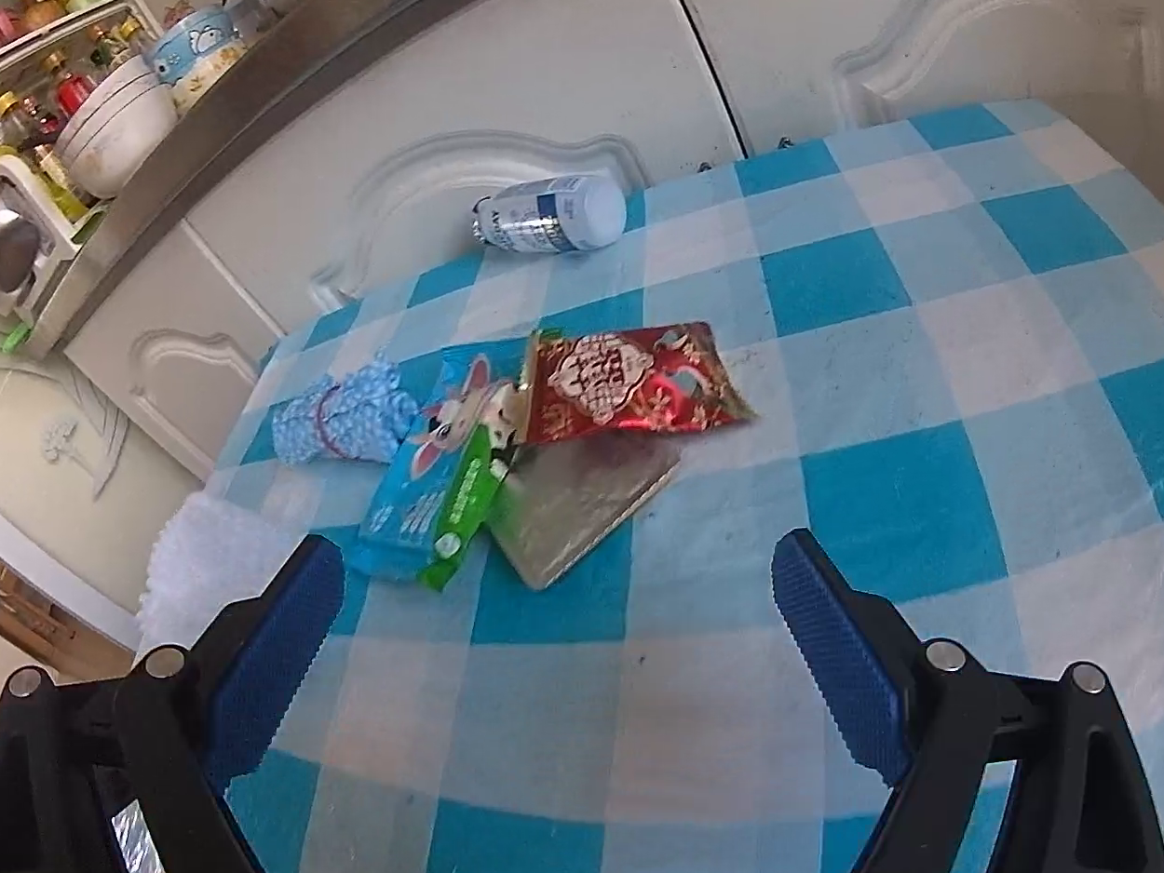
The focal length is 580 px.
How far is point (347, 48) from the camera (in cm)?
27.8
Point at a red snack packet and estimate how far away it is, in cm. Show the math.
Pixel: (650, 378)
Endpoints: (527, 388), (727, 375)
Size in the image = √((727 - 527)² + (388 - 375)²) = 200 px
Physical size ≈ 7.3 cm
Distance = focal length · physical size / size in the image = 580 · 7.3 / 200 = 21.2 cm
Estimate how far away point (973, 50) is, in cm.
23.4
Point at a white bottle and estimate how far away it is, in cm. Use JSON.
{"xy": [577, 210], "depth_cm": 28.7}
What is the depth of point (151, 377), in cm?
56.4
